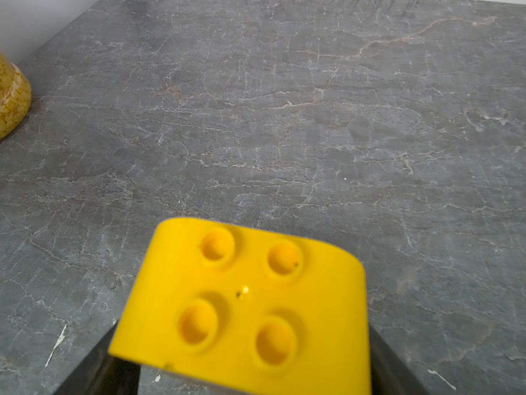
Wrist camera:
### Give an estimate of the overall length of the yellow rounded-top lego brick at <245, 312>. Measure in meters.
~0.056 meters.

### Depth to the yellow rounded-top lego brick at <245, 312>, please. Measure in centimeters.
~6.1 centimeters.

